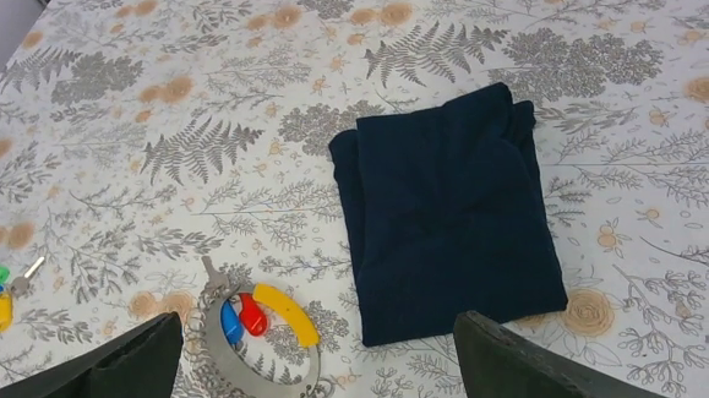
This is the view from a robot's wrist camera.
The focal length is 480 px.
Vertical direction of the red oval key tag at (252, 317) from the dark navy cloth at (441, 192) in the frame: down
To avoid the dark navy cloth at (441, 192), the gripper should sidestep left.
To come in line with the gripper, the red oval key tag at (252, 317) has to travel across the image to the right.
